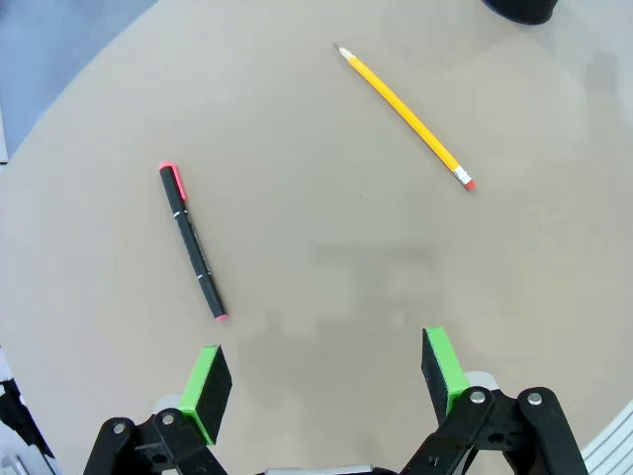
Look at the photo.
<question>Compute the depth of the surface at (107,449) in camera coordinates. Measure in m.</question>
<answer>0.075 m</answer>
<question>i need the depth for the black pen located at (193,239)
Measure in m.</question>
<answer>0.260 m</answer>
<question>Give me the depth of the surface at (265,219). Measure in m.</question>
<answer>0.262 m</answer>
